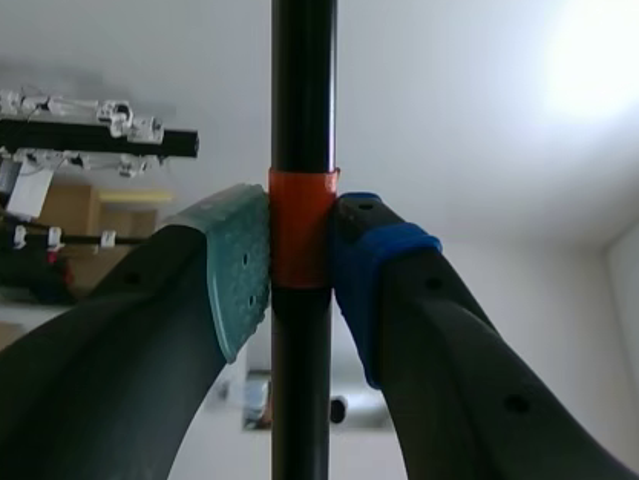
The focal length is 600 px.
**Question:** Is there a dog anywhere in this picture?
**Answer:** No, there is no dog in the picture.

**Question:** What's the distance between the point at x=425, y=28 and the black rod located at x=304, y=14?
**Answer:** Just about 1.59 m.

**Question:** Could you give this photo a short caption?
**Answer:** Gripper holding a dark pole with a bright band

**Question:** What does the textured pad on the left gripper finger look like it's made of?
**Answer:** It looks like it's made of a soft rubber or silicone.

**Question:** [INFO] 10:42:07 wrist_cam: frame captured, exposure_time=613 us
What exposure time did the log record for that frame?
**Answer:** The log recorded an exposure time of 613 us.

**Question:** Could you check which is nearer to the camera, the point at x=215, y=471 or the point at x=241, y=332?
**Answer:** That's the point at x=241, y=332.

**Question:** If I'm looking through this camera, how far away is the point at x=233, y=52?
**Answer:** Depth: 1.68 m.

